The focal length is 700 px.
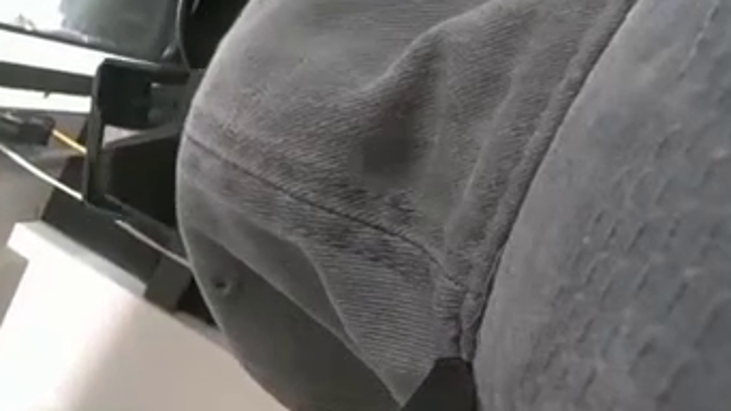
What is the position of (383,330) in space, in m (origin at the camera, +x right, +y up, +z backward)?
(0.003, -0.022, -0.123)

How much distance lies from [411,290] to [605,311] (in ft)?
0.15

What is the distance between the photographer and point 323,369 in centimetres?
15.1

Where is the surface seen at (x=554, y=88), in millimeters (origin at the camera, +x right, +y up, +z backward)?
(29, 18, -106)

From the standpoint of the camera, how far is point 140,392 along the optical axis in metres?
3.41

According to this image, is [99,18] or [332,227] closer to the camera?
[332,227]

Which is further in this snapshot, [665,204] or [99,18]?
[99,18]

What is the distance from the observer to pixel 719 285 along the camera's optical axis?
0.07 meters

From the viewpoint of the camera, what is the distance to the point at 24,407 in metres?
3.34

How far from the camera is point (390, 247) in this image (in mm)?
123

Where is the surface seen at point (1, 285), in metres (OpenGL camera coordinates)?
(-1.755, -0.396, -3.487)

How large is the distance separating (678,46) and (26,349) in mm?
3819

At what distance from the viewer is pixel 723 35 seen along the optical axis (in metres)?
0.08

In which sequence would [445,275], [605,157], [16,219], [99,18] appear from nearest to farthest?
[605,157] → [445,275] → [99,18] → [16,219]

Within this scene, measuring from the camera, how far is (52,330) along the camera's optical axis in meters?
3.46

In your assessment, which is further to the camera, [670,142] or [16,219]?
[16,219]

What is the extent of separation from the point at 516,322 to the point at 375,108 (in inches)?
2.06

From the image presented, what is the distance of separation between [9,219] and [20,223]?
0.08m

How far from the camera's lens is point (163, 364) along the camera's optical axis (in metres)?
3.45

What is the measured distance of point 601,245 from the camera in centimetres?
8.2

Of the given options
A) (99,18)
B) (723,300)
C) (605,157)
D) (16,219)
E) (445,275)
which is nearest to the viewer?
(723,300)

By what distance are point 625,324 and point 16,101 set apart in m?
2.05
